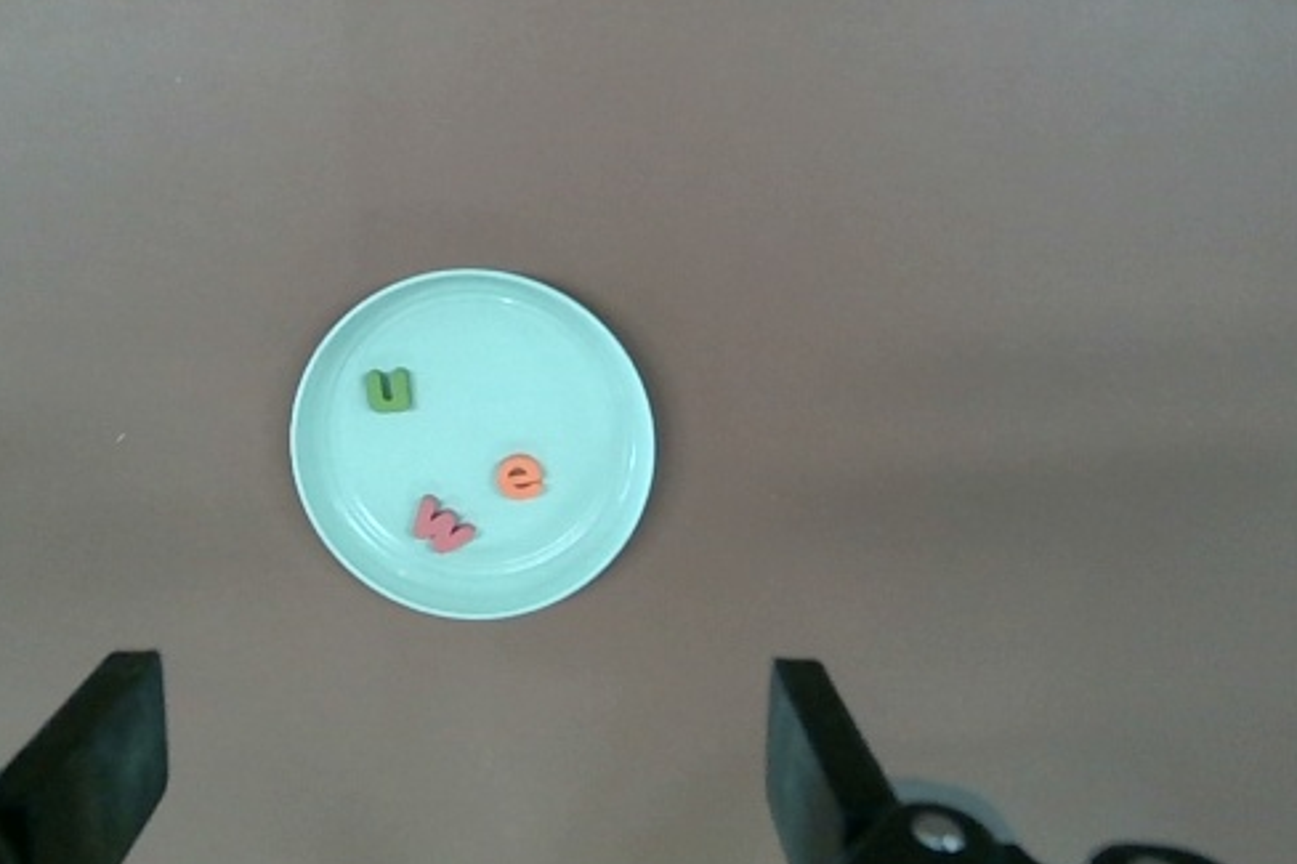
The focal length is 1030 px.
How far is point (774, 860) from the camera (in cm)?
62.2
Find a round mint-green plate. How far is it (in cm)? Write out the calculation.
Location: (511, 362)
Endpoints: (393, 285), (551, 601)
Span in pixels = √((551 − 393)² + (601 − 285)²) = 353 px
Physical span ≈ 19.8 cm
Depth = focal length × physical span ÷ span in pixels = 1030 × 19.8 ÷ 353 = 57.8 cm
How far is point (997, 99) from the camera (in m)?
0.534
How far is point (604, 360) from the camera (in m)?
0.558
